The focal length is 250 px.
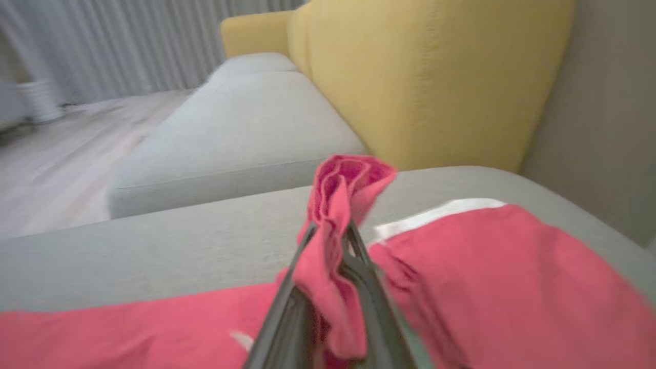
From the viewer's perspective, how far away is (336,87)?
866mm

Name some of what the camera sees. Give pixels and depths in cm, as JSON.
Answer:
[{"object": "garment", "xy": [154, 327], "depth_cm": 16.6}, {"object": "yellow backrest", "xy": [436, 76], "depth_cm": 41.1}]

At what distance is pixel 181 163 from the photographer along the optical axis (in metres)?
0.499

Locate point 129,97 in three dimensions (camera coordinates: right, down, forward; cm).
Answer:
(-235.2, -127.4, 290.8)

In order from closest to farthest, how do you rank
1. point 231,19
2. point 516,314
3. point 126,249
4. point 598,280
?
point 516,314 < point 598,280 < point 126,249 < point 231,19

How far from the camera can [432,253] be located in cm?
18.4

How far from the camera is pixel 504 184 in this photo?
35.9cm

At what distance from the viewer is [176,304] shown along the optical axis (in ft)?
0.599

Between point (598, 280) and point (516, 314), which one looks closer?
point (516, 314)

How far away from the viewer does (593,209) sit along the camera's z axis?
43.0cm

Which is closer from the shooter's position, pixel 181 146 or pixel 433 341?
pixel 433 341

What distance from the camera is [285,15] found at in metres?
2.226

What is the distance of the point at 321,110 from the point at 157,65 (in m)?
3.227

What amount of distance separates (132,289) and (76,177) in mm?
1593

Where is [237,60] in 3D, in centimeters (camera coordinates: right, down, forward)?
(-73.0, -115.9, 200.2)

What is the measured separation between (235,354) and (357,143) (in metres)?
0.497

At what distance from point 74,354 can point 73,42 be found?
401.4 cm

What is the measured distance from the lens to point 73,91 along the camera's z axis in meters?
2.800
